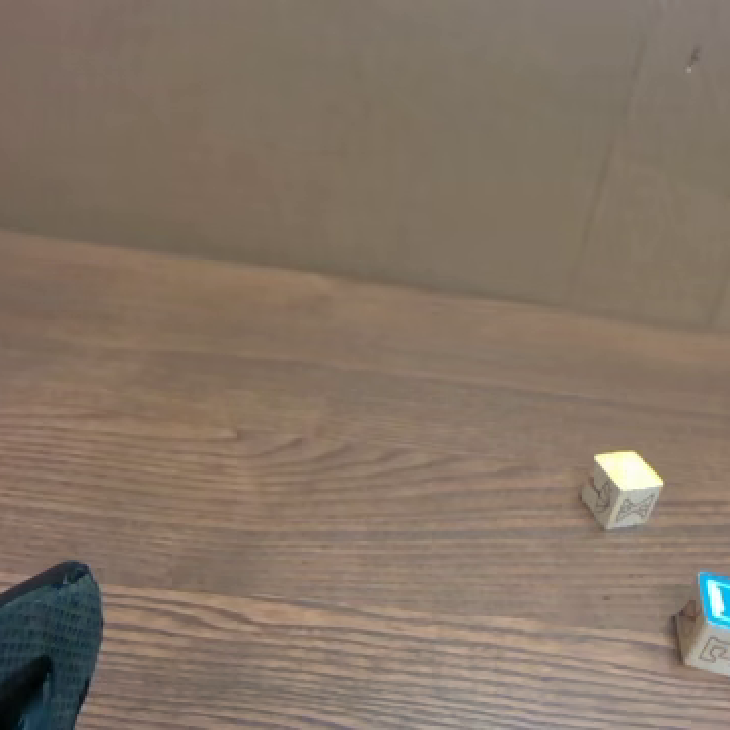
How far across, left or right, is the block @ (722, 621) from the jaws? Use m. 0.13 metres to the right
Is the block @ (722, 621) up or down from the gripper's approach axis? Down
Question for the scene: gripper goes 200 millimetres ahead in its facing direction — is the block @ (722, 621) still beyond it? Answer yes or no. No
